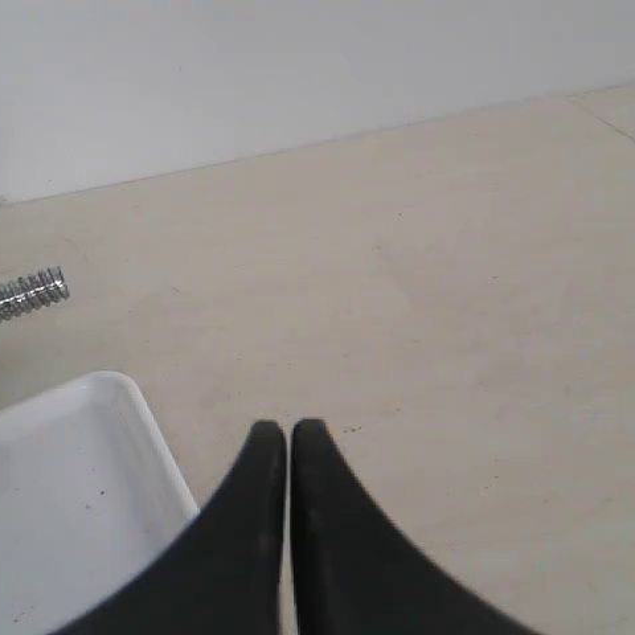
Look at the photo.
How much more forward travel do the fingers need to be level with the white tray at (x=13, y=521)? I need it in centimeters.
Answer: about 17.6 cm
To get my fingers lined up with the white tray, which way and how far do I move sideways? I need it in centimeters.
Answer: 14.2 cm left
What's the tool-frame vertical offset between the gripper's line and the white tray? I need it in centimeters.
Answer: 15.9 cm down
